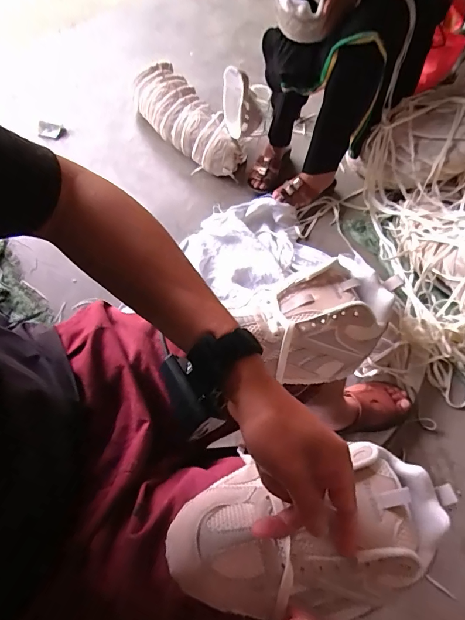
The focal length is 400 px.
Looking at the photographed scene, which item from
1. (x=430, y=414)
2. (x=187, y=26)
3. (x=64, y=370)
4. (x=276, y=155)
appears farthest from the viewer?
(x=187, y=26)

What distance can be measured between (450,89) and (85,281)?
3.194 feet

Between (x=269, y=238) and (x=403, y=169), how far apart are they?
14.84 inches

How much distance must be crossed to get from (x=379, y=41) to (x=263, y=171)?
45.4 cm

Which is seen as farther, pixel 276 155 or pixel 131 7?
pixel 131 7

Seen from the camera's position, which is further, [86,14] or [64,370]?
[86,14]

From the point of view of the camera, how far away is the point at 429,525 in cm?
35.6

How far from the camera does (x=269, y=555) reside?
1.079 feet

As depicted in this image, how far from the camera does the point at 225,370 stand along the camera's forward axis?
0.298m

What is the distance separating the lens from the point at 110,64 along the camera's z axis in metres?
1.380

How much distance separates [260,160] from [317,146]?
195 millimetres

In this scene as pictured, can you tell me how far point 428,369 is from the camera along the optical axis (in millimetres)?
939

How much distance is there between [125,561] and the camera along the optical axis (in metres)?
0.356

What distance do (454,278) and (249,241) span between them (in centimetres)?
49.7

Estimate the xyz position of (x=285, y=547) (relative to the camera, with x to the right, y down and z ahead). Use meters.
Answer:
(0.044, 0.197, 0.330)

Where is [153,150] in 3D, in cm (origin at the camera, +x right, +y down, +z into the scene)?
(-25.4, -51.0, 127.0)

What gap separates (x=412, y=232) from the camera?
3.285 feet

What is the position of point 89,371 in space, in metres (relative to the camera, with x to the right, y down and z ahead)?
(-0.164, 0.071, 0.457)

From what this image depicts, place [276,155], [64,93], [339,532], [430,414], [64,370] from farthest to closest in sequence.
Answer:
[64,93] > [276,155] > [430,414] > [64,370] > [339,532]

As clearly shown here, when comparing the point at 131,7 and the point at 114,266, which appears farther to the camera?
the point at 131,7

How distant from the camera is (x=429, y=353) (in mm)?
935

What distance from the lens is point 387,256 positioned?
1047mm

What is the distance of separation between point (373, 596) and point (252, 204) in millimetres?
928
